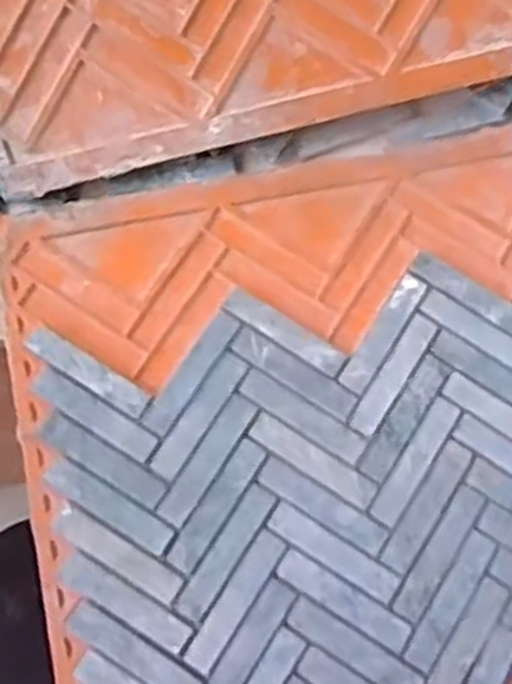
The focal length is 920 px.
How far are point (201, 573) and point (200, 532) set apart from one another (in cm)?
1.8

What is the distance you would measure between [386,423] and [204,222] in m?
0.130

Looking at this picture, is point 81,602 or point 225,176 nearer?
point 81,602

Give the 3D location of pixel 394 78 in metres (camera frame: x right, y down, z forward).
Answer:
(0.067, -0.128, 0.435)

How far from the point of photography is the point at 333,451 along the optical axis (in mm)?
417

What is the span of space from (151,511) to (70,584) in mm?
46

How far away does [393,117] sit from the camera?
0.458 metres

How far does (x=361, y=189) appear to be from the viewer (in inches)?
17.66

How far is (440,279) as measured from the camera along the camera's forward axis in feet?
1.420

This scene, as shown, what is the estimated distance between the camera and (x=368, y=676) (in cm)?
39.6

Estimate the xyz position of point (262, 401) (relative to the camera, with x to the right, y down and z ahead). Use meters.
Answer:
(0.004, 0.027, 0.422)

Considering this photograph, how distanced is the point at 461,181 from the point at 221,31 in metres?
0.137

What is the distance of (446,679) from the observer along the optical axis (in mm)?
394

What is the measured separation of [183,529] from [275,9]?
0.797ft

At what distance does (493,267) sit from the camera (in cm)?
43.8

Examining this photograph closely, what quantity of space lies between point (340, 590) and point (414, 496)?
0.052 m

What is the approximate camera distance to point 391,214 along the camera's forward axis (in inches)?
17.55

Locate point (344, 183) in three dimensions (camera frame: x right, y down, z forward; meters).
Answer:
(0.044, -0.079, 0.450)

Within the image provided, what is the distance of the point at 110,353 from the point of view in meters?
0.431
